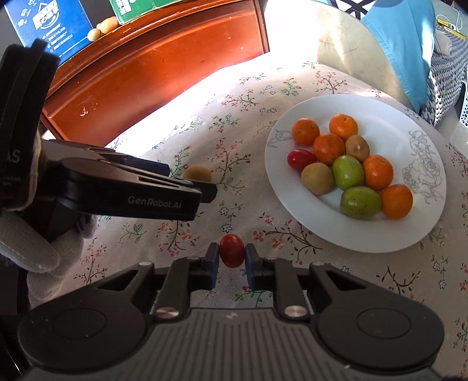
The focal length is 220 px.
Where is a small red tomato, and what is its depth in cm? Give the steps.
Position in the image: (231, 246)
Edge pixels: (230, 234), (233, 267)
Size in the image = √((233 − 230)² + (267 − 234)²) = 33 px
Physical size ≈ 2.1 cm
Distance = focal length × physical size / size in the image = 220 × 2.1 / 33 = 14.0 cm
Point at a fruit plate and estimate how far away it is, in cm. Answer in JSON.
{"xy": [392, 135], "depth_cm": 19.4}
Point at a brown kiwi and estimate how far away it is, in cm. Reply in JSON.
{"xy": [356, 146], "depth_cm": 17.5}
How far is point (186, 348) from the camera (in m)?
0.04
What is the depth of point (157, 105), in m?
0.36
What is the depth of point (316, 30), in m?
0.26
